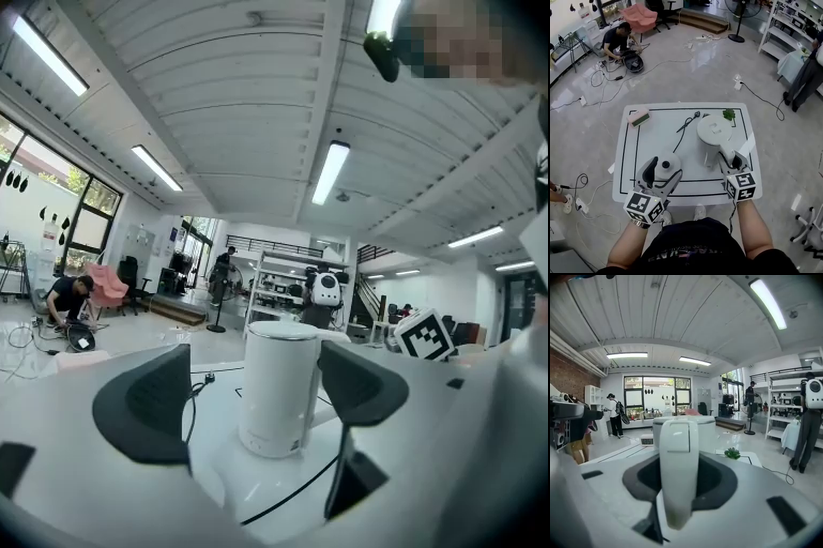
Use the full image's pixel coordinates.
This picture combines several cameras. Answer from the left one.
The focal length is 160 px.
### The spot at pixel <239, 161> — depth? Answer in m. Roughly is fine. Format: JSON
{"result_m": 2.10}

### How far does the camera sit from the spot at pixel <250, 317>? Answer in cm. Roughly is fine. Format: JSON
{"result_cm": 310}

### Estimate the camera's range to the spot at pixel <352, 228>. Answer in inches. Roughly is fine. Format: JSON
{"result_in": 146}

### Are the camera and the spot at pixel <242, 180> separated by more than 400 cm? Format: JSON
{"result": false}

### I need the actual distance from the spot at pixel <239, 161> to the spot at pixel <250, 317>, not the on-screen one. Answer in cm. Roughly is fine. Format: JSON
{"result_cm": 277}

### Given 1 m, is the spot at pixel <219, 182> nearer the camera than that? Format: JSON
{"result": false}

